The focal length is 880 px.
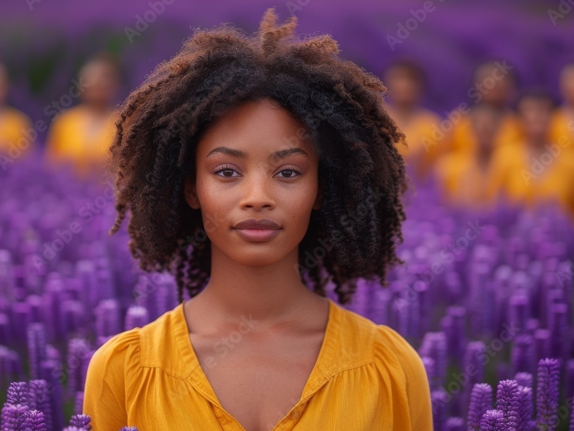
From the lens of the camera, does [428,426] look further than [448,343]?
No

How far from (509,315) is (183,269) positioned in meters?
1.48

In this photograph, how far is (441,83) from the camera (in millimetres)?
7524

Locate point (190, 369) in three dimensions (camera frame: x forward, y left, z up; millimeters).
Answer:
(2213, 242, -388)

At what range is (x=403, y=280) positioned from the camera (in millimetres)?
3749

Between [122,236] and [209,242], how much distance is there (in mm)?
2077

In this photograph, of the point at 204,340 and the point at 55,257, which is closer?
the point at 204,340

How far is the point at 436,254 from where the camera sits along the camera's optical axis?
4.24 m

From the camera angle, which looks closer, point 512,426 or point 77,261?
point 512,426

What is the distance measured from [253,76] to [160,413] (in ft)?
2.85

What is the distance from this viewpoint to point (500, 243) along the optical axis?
4.83 metres

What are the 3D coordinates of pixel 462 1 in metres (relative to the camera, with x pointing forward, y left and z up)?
(7.13, -1.41, 1.72)

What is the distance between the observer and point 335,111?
2282 mm

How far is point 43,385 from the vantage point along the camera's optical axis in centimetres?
243

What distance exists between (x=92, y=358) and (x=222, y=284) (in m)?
0.39

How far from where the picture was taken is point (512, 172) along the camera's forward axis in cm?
637

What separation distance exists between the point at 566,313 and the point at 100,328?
1.75 m

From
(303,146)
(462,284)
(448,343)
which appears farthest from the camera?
(462,284)

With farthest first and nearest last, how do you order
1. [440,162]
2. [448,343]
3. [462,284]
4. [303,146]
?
1. [440,162]
2. [462,284]
3. [448,343]
4. [303,146]

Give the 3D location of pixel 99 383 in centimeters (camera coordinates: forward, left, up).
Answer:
(223, 48, -43)

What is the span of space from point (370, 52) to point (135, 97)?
18.1 feet

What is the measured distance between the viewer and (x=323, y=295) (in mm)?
2716

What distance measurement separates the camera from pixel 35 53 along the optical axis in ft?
25.3
